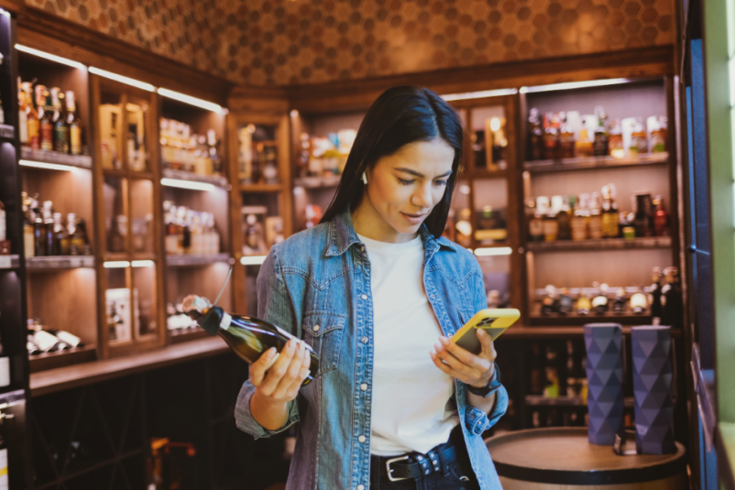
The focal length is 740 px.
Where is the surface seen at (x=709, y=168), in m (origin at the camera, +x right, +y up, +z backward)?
(0.62, 0.14, -1.37)

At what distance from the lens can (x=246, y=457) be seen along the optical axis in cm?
493

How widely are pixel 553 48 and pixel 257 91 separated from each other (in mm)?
2089

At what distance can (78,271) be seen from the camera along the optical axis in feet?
12.8

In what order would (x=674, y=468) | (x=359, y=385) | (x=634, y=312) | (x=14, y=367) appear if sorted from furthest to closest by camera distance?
(x=634, y=312)
(x=14, y=367)
(x=674, y=468)
(x=359, y=385)

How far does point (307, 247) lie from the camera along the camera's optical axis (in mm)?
1617

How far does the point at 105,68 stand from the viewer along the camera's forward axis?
13.2ft

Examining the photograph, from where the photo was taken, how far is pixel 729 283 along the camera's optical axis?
1.36m

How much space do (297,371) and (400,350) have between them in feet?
1.05

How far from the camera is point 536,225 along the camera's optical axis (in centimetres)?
482

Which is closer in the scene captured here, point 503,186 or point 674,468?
point 674,468

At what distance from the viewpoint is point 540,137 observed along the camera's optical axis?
485 centimetres

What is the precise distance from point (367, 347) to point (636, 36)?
421cm

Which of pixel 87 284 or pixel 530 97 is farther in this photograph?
pixel 530 97

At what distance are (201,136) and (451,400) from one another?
12.5ft

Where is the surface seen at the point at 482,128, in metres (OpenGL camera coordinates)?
(0.79, 0.80, -5.10)

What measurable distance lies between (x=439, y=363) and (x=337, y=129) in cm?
430

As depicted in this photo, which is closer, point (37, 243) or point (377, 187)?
point (377, 187)

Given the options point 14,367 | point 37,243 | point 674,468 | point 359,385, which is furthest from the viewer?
point 37,243

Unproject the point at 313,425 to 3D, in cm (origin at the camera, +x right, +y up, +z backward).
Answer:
(-11, -38, -153)

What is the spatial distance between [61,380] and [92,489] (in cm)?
76

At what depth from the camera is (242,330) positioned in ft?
3.98

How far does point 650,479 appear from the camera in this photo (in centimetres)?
224
